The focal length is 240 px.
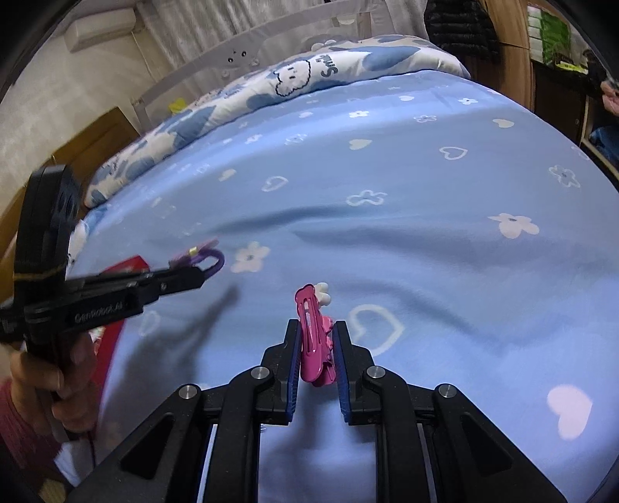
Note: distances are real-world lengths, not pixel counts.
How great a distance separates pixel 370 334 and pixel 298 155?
30.9cm

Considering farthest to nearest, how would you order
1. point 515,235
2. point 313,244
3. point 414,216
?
point 313,244 > point 414,216 > point 515,235

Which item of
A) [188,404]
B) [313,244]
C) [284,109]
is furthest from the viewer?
[284,109]

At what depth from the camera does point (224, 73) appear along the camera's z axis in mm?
1069

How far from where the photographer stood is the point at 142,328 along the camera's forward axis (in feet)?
0.73

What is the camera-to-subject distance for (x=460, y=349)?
11.5 centimetres

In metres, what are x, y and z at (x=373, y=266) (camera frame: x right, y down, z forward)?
(0.044, 0.001, 0.177)

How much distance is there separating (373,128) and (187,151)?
2.332ft

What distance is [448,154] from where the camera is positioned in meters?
0.23

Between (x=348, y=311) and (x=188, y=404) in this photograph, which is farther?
(x=348, y=311)

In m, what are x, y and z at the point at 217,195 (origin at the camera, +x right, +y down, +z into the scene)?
(-0.162, -0.116, 0.360)

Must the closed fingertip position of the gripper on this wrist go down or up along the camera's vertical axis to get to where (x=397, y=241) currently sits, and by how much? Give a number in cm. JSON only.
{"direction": "up", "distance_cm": 5.6}

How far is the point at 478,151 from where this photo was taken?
0.22 metres

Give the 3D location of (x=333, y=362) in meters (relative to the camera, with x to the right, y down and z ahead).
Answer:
(0.009, 0.049, 0.113)

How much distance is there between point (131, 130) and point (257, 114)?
4.809 feet

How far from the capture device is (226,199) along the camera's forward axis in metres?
0.34

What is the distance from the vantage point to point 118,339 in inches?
8.86

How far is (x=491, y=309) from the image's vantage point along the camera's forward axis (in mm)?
120

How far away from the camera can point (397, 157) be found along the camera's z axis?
267 millimetres

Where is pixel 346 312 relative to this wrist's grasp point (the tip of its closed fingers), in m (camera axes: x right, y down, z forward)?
(0.021, -0.004, 0.034)

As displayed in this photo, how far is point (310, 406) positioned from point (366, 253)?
0.12m

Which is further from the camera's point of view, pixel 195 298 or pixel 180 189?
pixel 180 189

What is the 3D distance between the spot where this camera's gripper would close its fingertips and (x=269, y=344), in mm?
56

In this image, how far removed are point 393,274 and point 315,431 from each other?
0.12 metres

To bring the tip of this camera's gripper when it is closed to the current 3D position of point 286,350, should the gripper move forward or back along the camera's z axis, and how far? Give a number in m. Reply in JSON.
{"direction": "back", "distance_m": 0.037}

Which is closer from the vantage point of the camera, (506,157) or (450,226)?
(450,226)

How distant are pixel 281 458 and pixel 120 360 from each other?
237mm
